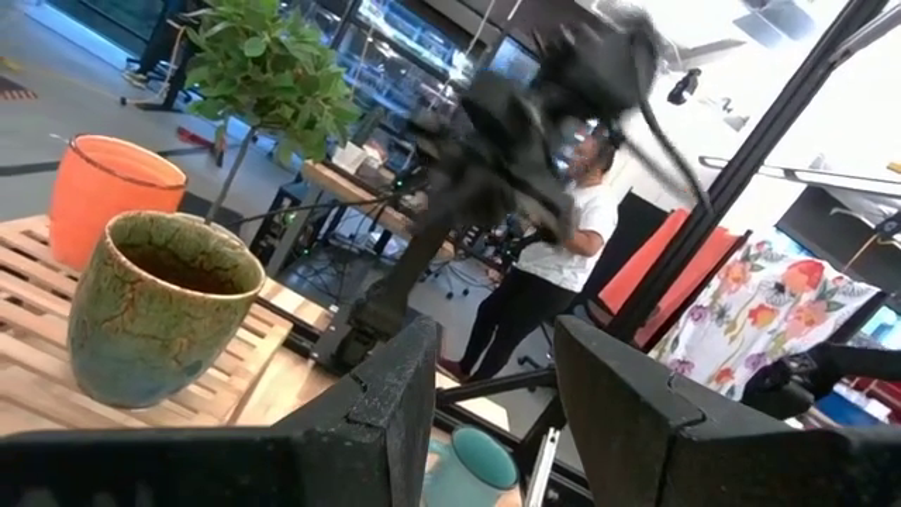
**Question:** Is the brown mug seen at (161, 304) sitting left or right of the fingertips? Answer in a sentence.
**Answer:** The lateral correction needed for the brown mug seen at (161, 304) is to the left.

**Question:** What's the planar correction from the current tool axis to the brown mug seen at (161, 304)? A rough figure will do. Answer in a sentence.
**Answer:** The in-plane displacement from the gripper axis to the brown mug seen at (161, 304) amounts to 18 cm to the left and 6 cm down.

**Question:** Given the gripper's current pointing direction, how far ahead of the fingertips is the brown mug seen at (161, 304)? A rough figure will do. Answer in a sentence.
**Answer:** Along the tool axis, the brown mug seen at (161, 304) sits beyond the tool tip by 14 cm.

